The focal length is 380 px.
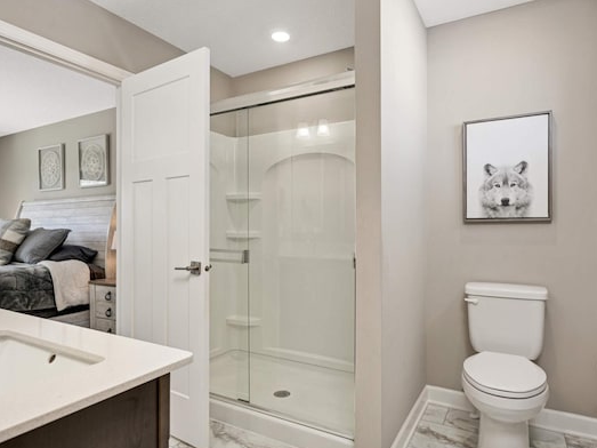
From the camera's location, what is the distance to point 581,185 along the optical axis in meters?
2.03

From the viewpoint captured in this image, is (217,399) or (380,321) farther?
(217,399)

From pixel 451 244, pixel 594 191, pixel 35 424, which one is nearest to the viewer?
pixel 35 424

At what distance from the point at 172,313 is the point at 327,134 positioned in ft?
4.67

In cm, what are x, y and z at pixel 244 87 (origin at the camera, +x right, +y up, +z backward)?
(-46, 117, -332)

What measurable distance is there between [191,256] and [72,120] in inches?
142

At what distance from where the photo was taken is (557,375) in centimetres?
210

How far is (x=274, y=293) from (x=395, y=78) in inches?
65.3

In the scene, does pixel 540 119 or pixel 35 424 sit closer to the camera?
pixel 35 424

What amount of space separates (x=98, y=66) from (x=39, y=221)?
3.37 m

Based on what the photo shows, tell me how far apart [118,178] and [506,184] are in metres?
2.32

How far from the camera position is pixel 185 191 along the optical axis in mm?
2011

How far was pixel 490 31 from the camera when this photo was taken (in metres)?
2.24

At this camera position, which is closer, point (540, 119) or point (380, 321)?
point (380, 321)

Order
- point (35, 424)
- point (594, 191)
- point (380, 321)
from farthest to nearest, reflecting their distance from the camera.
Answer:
point (594, 191) > point (380, 321) > point (35, 424)

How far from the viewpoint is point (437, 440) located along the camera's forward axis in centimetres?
200

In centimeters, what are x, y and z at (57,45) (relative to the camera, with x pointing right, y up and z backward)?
(-126, 93, -204)

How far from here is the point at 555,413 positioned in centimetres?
209

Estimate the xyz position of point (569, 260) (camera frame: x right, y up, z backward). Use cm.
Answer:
(148, -20, -207)

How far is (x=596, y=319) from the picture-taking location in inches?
78.8

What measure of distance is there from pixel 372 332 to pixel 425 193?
1.10 meters

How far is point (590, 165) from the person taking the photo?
200 cm

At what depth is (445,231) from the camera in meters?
2.39
